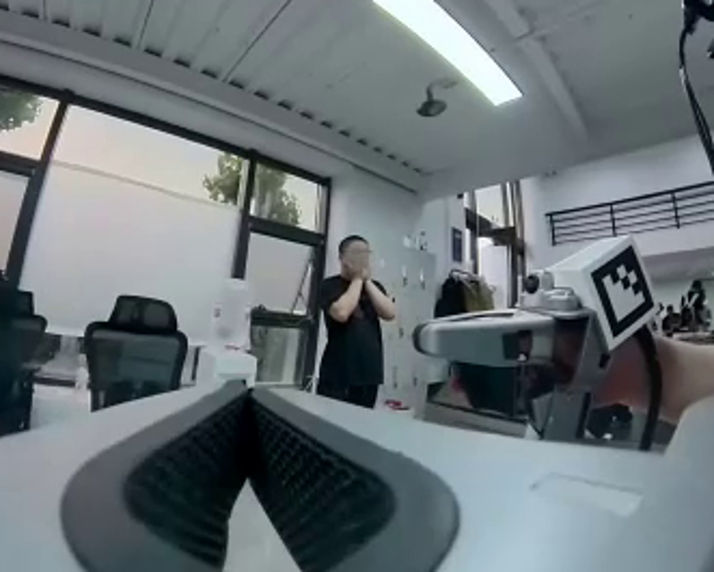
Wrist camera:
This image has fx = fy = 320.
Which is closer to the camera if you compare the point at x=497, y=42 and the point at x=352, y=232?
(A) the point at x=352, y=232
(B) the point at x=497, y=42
B
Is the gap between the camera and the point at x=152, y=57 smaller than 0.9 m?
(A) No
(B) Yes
A
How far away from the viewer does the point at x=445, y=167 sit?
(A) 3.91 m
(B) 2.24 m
A
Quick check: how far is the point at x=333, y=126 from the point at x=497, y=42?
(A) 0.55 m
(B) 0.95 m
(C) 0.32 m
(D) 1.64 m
D
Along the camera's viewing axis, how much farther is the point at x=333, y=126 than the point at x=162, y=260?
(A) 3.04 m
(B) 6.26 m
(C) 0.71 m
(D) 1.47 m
C
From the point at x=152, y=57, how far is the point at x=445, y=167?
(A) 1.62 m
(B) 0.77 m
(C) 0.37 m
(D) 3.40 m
D
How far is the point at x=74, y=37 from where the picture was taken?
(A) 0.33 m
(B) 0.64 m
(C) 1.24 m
C
